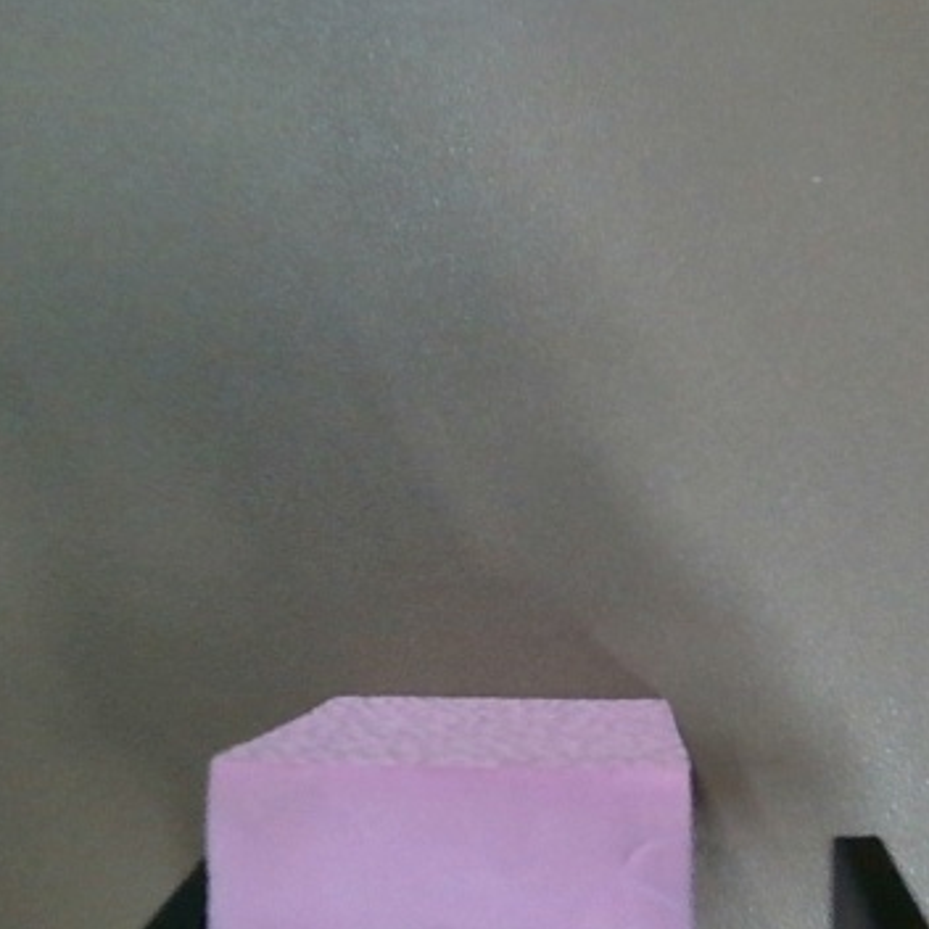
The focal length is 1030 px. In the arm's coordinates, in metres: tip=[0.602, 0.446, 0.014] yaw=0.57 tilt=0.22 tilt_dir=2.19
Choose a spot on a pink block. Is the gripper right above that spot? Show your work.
Pink block: pixel (457, 922)
Spot straight below the gripper: (551, 861)
Error right in the picture ≈ -0.008 m
Error up in the picture ≈ 0.004 m
Picture right, in the arm's axes = (cos(yaw), sin(yaw)) = (cos(0.57), sin(0.57)) = (0.842, 0.540)
Picture up, in the arm's axes = (-sin(yaw), cos(yaw)) = (-0.540, 0.842)
Move = error right × picture right + error up × picture up = -0.008 × (0.842, 0.540) + 0.004 × (-0.540, 0.842) = (-0.009, -0.001) m
Target = tip + move = (0.602, 0.446) + (-0.009, -0.001) = (0.593, 0.445) m
Distance to move = √((-0.009)² + (-0.001)²) = 0.009 m
Lined up (within 0.02 m)? 0.009 < 0.02, so yes
